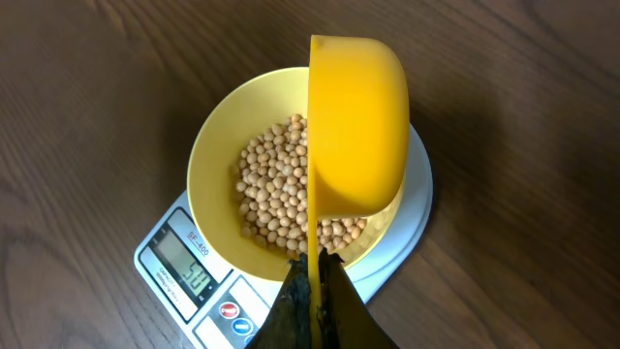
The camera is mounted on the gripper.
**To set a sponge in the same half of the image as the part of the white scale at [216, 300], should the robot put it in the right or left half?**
left

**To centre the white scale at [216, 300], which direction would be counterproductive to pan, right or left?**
right

